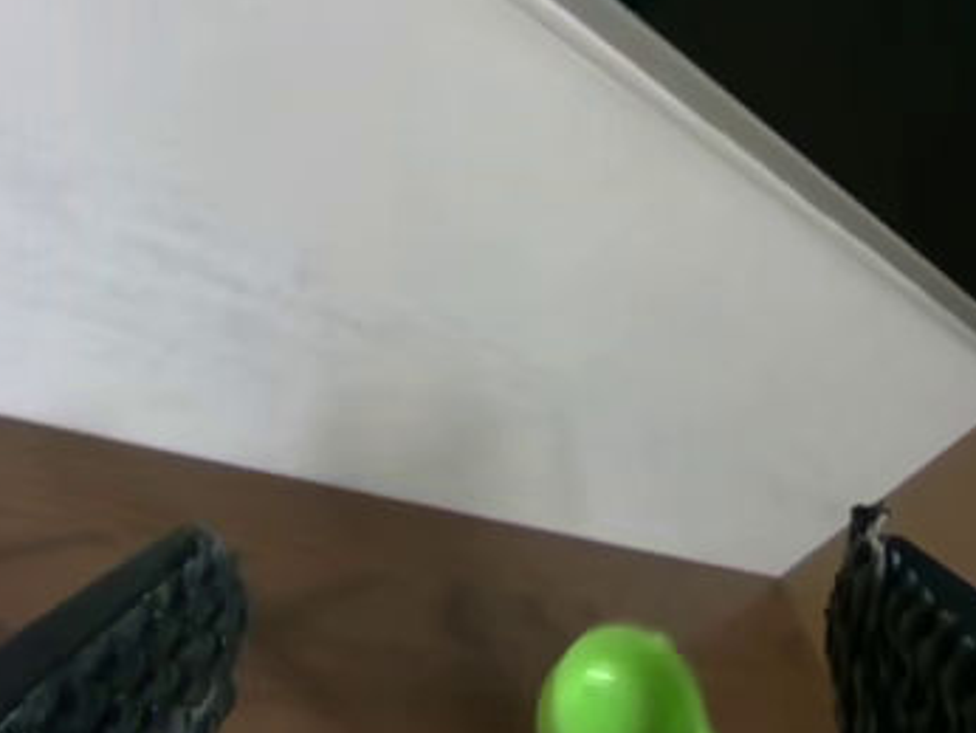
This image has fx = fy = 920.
What's the straight-line gap from fingertip to the scoop?
17.3 cm
